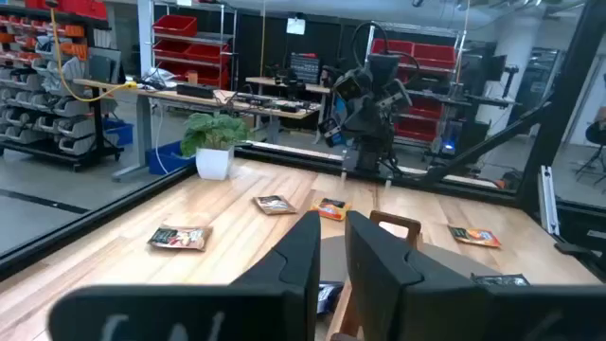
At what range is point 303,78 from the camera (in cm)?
465.2

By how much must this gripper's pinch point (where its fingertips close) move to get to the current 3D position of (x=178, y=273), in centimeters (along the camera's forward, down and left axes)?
(25.0, 9.9, 16.0)

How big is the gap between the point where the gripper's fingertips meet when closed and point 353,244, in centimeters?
2.0

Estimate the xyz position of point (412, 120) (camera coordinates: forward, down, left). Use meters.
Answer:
(4.250, -0.730, -1.484)

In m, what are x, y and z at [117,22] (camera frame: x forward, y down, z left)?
(4.520, -2.250, 2.793)

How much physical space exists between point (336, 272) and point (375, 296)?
1.116 ft

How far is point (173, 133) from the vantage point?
3619 mm

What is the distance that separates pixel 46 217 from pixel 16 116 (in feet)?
4.300

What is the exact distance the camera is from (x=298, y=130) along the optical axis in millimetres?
4443

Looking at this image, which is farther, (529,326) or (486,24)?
(486,24)

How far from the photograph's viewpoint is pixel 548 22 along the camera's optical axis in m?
3.965

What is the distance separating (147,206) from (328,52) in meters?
4.426

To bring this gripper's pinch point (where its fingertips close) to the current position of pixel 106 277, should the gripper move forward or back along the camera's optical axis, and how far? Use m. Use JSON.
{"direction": "forward", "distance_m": 0.229}

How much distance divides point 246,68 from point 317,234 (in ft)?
16.626

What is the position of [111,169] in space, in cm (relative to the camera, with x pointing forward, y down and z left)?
(274.7, -3.9, 175.2)

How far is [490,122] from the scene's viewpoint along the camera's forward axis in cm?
366.1

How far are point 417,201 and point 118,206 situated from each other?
22.17 inches

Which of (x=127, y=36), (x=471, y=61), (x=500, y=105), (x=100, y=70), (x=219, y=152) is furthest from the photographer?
(x=127, y=36)

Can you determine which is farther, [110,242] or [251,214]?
[251,214]

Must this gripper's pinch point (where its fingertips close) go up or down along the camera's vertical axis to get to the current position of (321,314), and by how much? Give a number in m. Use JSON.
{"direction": "down", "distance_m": 0.128}

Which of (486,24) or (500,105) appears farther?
(486,24)

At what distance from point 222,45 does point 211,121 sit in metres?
4.496

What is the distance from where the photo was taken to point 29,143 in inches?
104.55

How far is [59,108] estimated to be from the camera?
2.426m

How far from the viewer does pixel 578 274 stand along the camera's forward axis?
1.525ft

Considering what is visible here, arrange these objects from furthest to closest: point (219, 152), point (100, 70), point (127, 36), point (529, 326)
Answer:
point (127, 36) → point (100, 70) → point (219, 152) → point (529, 326)

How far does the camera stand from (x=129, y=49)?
15.204 feet
